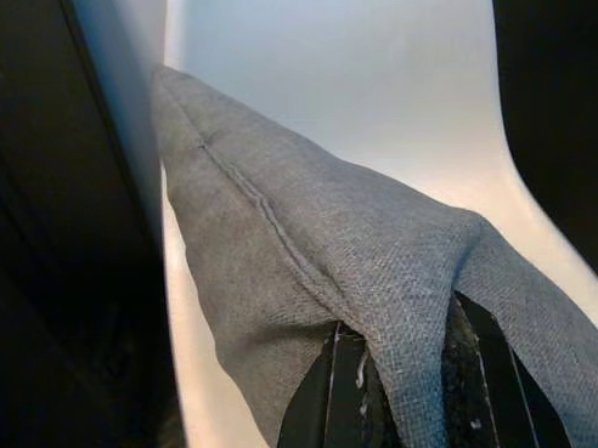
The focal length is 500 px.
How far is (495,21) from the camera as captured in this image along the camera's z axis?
19.72 inches

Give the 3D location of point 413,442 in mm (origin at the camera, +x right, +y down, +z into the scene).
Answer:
(17, 32, 72)

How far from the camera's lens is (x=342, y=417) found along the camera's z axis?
2.78 inches

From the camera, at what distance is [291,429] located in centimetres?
7.1

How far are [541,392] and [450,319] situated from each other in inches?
0.83

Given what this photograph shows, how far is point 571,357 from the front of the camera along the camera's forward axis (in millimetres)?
119

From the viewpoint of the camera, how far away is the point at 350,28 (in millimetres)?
489

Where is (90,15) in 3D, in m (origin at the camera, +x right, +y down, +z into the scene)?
(-0.256, -0.258, 0.645)

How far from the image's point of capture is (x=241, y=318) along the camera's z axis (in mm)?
156

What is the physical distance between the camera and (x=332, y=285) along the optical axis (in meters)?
0.104

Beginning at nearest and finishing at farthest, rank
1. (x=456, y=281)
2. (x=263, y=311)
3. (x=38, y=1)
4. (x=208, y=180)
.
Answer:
(x=456, y=281)
(x=263, y=311)
(x=208, y=180)
(x=38, y=1)

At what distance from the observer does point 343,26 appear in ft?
1.596

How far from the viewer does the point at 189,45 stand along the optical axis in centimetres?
44.4

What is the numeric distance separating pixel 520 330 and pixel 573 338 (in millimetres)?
18

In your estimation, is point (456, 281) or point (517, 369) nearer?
point (517, 369)

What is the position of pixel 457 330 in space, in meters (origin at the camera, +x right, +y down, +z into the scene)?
(0.027, 0.019, 0.085)

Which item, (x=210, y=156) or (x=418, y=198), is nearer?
(x=418, y=198)

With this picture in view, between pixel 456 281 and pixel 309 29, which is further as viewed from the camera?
pixel 309 29

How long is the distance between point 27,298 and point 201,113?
343 mm

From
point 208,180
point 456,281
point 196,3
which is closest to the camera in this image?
point 456,281

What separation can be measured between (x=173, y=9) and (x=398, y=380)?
1.387ft

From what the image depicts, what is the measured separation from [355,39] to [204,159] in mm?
331

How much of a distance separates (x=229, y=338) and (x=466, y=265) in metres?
0.083
